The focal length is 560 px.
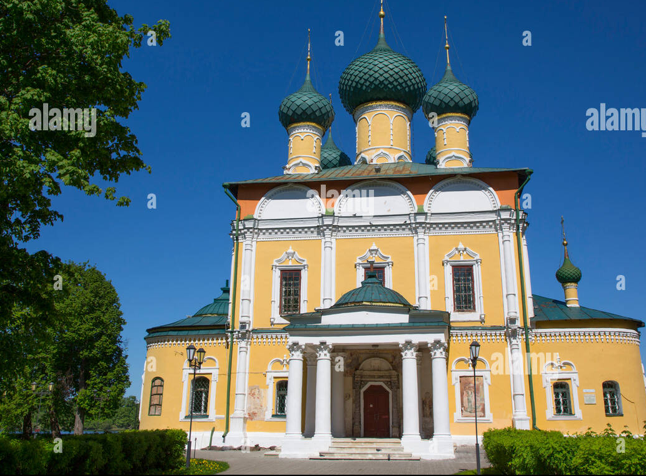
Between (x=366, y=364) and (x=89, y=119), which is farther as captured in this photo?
(x=366, y=364)

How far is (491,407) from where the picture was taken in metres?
19.9

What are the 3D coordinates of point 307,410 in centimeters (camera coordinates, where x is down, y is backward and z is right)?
(615, -2006, -53)

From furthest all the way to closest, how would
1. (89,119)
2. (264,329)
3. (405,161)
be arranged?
1. (405,161)
2. (264,329)
3. (89,119)

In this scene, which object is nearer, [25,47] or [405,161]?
[25,47]

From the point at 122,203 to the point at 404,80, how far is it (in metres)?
19.7

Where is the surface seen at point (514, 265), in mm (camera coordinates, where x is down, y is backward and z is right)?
(1033, -21078, 7297)

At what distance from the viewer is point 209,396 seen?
22.1 metres

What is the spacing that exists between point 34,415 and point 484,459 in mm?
27855

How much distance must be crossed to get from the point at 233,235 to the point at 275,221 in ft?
6.19

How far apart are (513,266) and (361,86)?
11697 mm

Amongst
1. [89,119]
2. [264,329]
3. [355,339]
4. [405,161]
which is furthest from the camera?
[405,161]

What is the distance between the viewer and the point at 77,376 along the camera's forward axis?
32238mm

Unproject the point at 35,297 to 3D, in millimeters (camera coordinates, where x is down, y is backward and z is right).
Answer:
(1022, -9758, -4930)

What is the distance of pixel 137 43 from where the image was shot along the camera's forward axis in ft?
33.3

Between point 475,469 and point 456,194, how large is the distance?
11358 mm

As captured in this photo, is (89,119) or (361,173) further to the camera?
(361,173)

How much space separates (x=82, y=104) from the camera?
31.5 feet

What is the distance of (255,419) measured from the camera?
70.0 feet

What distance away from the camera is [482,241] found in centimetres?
2174

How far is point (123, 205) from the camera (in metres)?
10.2

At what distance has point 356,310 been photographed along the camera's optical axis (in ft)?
60.7

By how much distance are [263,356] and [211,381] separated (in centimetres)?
236
